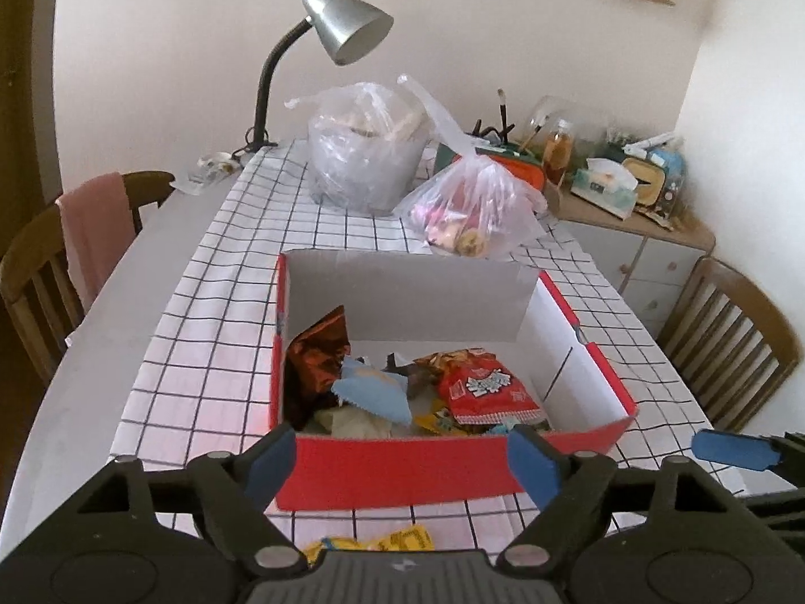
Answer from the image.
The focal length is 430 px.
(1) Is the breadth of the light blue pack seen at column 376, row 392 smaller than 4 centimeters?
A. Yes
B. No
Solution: B
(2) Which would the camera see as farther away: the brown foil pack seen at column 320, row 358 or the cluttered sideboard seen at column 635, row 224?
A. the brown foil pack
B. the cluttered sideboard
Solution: B
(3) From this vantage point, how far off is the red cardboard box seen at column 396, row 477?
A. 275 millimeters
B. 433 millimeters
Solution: A
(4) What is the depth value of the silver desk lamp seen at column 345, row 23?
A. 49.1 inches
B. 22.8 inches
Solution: B
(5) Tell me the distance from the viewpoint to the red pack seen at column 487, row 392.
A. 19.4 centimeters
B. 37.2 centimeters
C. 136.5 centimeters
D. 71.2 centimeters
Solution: B
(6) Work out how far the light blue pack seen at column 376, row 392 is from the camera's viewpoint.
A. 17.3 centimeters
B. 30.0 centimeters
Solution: B
